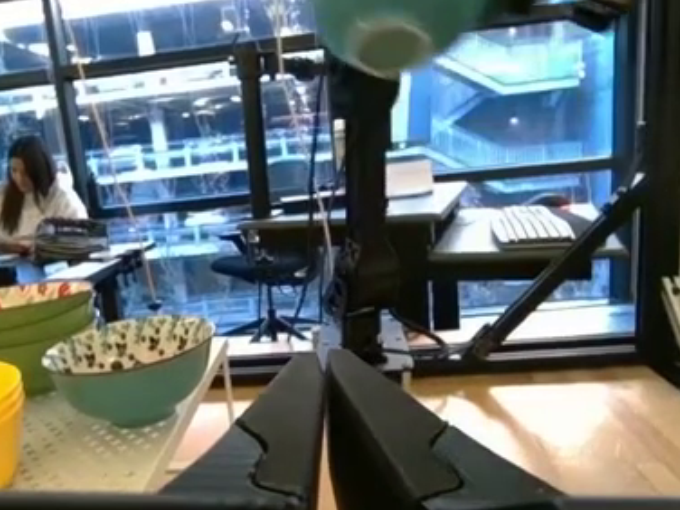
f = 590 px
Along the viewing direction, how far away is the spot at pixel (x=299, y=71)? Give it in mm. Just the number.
1333
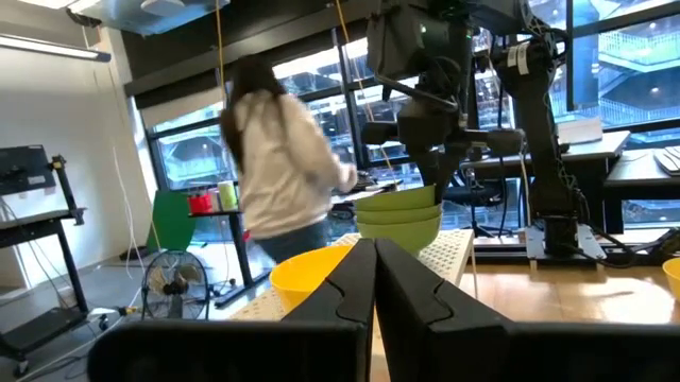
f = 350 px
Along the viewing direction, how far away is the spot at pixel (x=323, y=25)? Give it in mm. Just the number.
3163
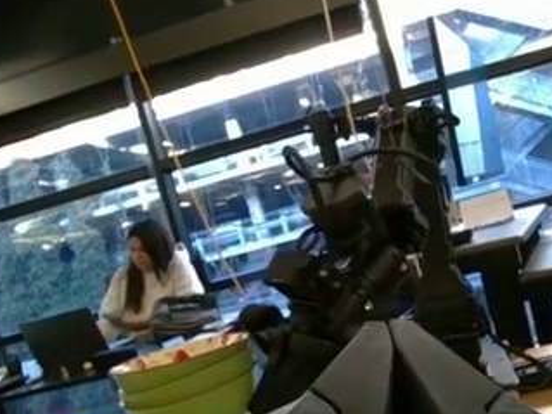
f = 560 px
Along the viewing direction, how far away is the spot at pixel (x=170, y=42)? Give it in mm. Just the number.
3228
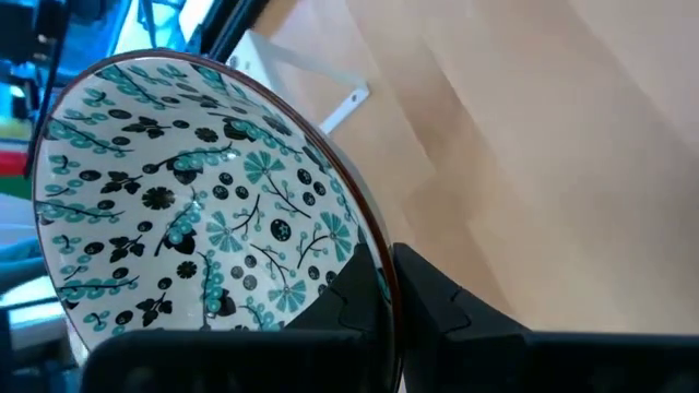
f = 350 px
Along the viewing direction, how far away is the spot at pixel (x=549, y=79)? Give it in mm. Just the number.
249
